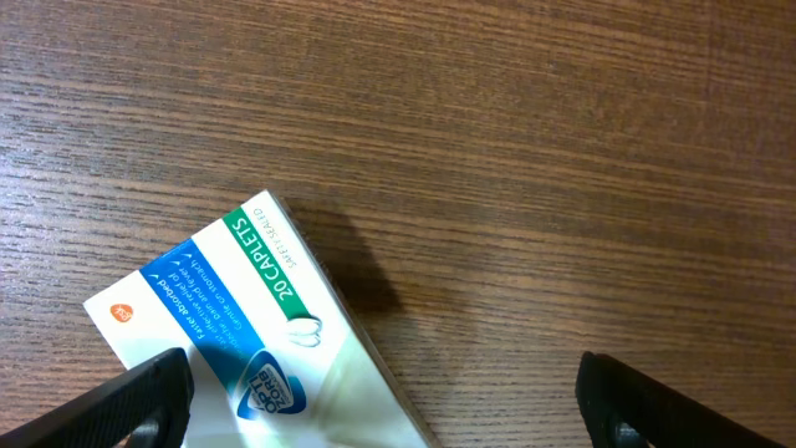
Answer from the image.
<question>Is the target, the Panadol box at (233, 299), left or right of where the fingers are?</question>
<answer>Left</answer>
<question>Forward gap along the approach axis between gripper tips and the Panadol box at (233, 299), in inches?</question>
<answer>0.3 in</answer>
